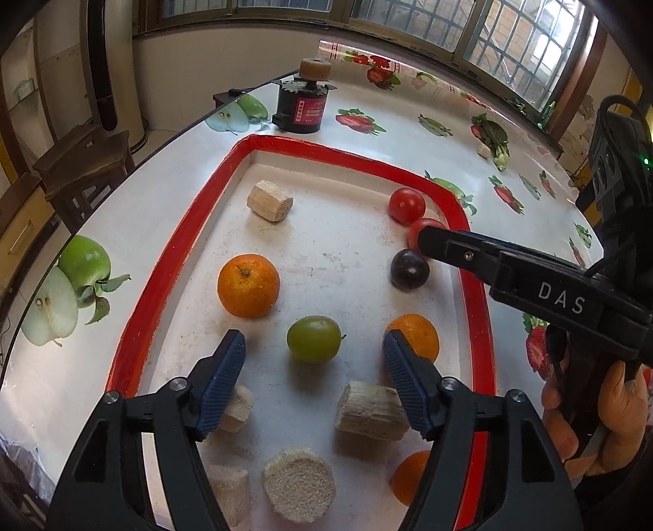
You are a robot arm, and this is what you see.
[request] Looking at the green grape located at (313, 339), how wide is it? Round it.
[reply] About 3cm.
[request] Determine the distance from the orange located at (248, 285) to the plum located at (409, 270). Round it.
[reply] Roughly 10cm in a straight line.
